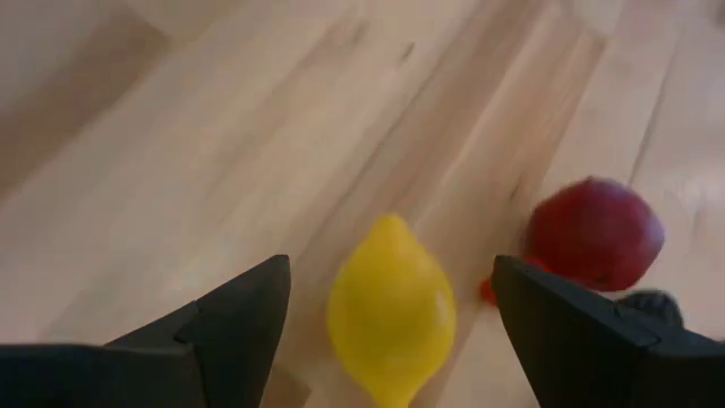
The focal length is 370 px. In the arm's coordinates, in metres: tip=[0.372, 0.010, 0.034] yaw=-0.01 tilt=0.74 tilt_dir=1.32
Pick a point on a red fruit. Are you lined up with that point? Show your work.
Red fruit: at (595, 231)
Where the gripper would land if lowered vertically: (392, 275)
Error right in the image ≈ 0.078 m
Error up in the image ≈ 0.019 m
Image right, in the arm's axes = (cos(yaw), sin(yaw)) = (cos(-0.01), sin(-0.01)) = (1.000, -0.010)
Image up, in the arm's axes = (-sin(yaw), cos(yaw)) = (0.010, 1.000)
Move = error right × image right + error up × image up = 0.078 × (1.000, -0.010) + 0.019 × (0.010, 1.000) = (0.078, 0.018) m
Goal = tip + move = (0.372, 0.010) + (0.078, 0.018) = (0.450, 0.028) m
Distance to move = √(0.078² + 0.018²) = 0.080 m
Lined up (within 0.02 m)? 0.080 ≥ 0.02, so no
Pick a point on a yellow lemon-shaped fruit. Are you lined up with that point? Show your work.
Yellow lemon-shaped fruit: at (390, 312)
Where the gripper would land if lowered vertically: (392, 275)
Error right in the image ≈ -0.002 m
Error up in the image ≈ -0.011 m
Image right, in the arm's axes = (cos(yaw), sin(yaw)) = (cos(-0.01), sin(-0.01)) = (1.000, -0.010)
Image up, in the arm's axes = (-sin(yaw), cos(yaw)) = (0.010, 1.000)
Move = error right × image right + error up × image up = -0.002 × (1.000, -0.010) + (-0.011) × (0.010, 1.000) = (-0.002, -0.011) m
Goal = tip + move = (0.372, 0.010) + (-0.002, -0.011) = (0.370, -0.001) m
Distance to move = √((-0.002)² + (-0.011)²) = 0.011 m
Lined up (within 0.02 m)? 0.011 < 0.02, so yes
